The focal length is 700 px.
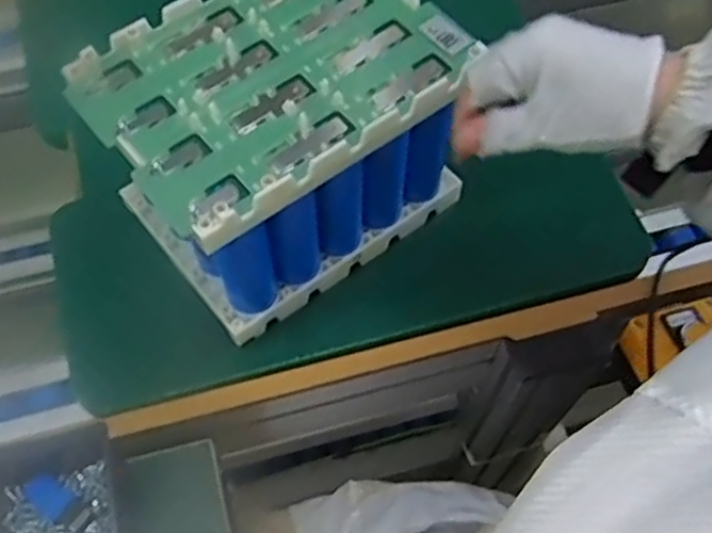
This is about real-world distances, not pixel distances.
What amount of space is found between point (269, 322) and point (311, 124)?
16.6cm

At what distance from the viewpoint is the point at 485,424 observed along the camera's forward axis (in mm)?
712

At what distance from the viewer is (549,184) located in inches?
23.37

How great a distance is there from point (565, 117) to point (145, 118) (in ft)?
0.877

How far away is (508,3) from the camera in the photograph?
0.834 m

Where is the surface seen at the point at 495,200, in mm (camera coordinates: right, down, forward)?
(117, -53, 608)

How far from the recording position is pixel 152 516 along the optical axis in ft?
1.713

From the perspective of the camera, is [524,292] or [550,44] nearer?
[550,44]

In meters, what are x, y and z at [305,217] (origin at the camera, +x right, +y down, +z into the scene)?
(-0.037, -0.033, 0.512)

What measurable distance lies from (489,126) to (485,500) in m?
0.334

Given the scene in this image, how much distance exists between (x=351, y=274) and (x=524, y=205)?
0.516ft

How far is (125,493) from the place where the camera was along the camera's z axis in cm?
52.0

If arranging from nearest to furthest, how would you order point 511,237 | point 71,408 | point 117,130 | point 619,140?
point 619,140, point 117,130, point 71,408, point 511,237

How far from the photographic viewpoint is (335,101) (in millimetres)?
488

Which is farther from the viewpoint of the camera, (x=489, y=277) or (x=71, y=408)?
(x=489, y=277)

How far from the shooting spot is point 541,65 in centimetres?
39.2

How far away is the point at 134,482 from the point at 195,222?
0.737ft

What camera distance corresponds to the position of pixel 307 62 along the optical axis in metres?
0.508

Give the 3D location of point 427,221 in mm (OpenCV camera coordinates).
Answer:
(62, -37, 619)

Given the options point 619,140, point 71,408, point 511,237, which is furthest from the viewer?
point 511,237

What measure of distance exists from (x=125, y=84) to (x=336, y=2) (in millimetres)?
165

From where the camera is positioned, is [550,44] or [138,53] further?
[138,53]

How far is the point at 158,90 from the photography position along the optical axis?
1.626 ft
